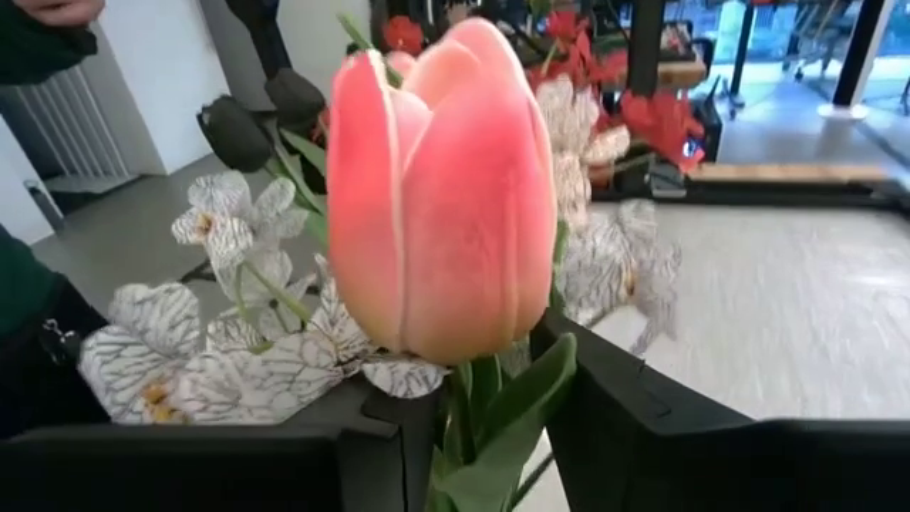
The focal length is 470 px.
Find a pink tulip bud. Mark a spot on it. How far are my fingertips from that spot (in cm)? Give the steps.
Where the fingertips would meet: at (499, 332), depth ~ 10.9 cm
Pink tulip bud: at (441, 192), depth ~ 7.4 cm
Ahead = object depth - fingertip depth = 7.4 - 10.9 = -3.5 cm
Right of the fingertips ~ -1.3 cm
Down from the fingertips ~ -2.8 cm
Total distance = sqrt(ahead**2 + right**2 + down**2) = sqrt((-3.5)**2 + (-1.3)**2 + (-2.8)**2) = 4.7 cm
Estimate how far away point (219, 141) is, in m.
0.28
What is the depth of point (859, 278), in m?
0.56
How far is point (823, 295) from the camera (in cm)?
54.4
